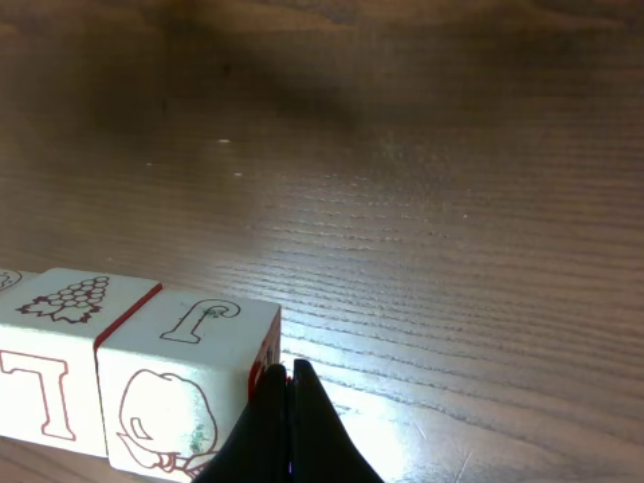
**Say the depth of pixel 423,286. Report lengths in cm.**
About 20.4 cm.

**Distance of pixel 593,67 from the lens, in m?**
About 0.182 m.

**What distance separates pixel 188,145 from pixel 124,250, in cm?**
About 6.9 cm.

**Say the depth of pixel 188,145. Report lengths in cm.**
About 21.6 cm.

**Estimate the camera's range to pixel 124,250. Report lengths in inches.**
About 9.1 in.

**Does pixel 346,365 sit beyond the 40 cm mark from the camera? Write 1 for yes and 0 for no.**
0

